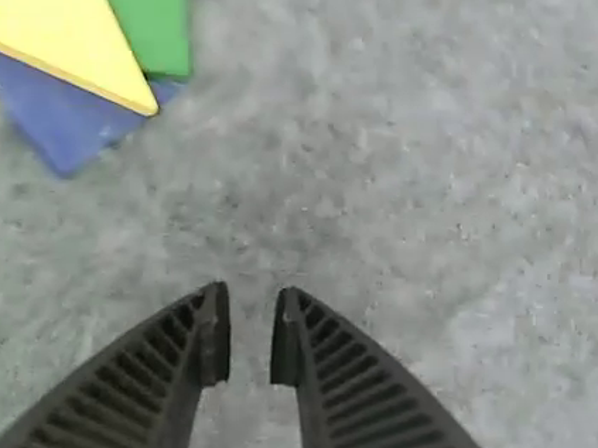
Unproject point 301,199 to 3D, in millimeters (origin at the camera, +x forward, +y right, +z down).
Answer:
(241, 1, -9)

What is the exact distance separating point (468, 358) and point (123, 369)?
20.1 centimetres

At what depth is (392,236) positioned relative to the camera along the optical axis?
26.2 cm

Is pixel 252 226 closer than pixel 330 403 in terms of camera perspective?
No

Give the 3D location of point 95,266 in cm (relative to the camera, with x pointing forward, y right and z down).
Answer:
(19.5, -6.3, 1.3)

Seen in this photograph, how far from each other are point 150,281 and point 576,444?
8.34 inches

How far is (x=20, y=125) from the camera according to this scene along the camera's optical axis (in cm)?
18.3

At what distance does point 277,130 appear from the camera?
23.9cm

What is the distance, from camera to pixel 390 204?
0.865ft

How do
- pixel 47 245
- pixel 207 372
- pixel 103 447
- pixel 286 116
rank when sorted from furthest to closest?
pixel 286 116, pixel 47 245, pixel 207 372, pixel 103 447

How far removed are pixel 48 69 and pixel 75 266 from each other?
0.195 ft

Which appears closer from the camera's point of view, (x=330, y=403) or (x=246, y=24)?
(x=330, y=403)

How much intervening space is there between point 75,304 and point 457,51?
20.3 cm

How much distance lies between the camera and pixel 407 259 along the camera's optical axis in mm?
264

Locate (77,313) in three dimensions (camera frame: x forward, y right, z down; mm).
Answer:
(190, -66, 27)

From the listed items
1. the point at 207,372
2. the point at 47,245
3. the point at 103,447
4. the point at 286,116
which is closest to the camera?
the point at 103,447

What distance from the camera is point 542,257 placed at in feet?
1.012

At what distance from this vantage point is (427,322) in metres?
0.266

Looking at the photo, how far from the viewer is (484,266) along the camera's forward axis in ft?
0.942

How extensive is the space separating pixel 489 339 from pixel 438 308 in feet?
0.101

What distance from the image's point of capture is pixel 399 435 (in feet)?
0.304

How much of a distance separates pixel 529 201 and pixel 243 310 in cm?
16.0
